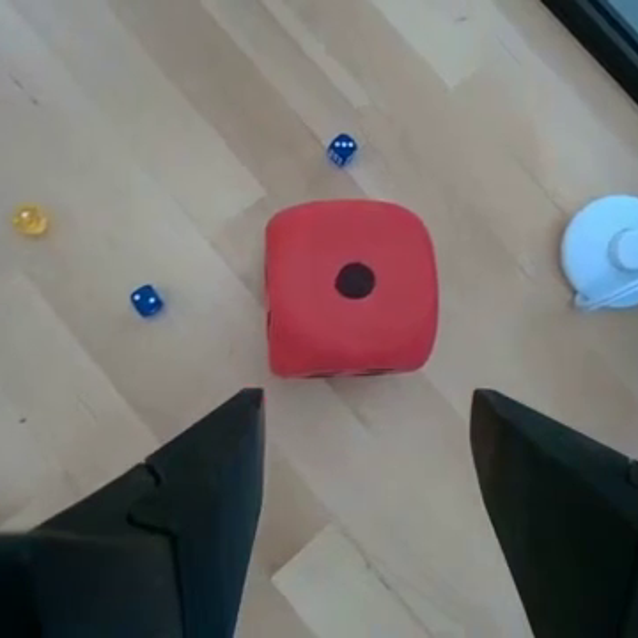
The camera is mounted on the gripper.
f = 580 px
How far is the red die located at x=348, y=289 from the end effector fingertips? Give it in cm. Answer: around 15.6 cm
